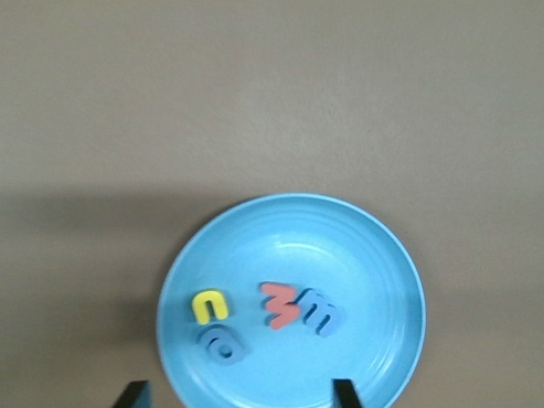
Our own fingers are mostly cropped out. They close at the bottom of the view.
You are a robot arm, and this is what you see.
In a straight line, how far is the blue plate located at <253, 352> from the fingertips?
The gap is 172mm.
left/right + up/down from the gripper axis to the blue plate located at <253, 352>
Move the gripper 1mm to the left and 48mm down.
